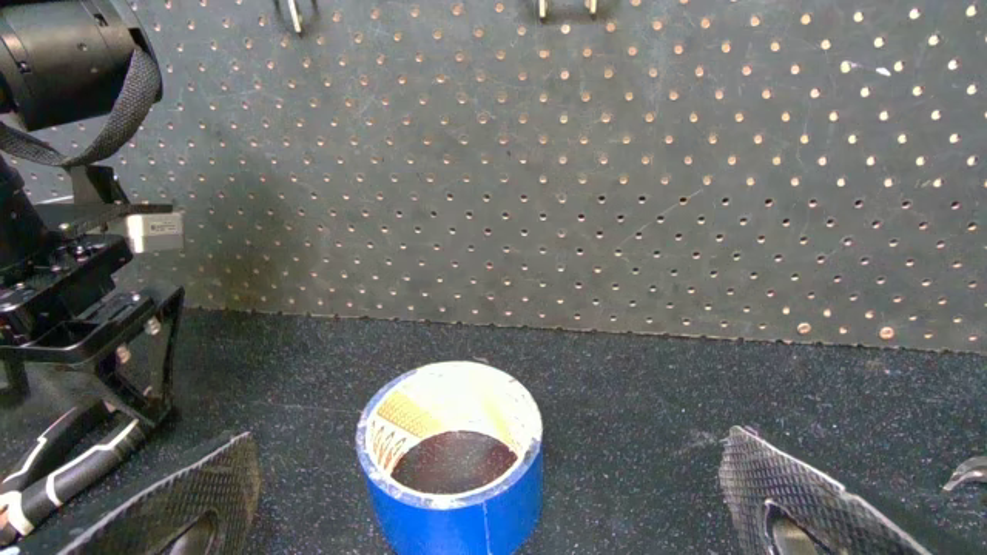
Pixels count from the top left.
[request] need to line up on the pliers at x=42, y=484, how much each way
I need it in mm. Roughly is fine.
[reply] Left 245 mm / down 151 mm.
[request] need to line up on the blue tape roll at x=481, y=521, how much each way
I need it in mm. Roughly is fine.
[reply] Left 5 mm / down 118 mm.
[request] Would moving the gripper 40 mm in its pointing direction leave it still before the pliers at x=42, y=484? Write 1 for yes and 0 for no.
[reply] 1
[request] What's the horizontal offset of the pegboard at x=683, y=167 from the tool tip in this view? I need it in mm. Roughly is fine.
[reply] Right 115 mm.
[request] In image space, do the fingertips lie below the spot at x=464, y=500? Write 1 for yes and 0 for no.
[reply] 0.
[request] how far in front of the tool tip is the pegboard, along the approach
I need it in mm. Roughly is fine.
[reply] Approx. 237 mm.
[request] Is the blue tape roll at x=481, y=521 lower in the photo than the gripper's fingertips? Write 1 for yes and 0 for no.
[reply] 1.
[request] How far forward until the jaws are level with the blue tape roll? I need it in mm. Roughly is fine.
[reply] Approx. 68 mm.
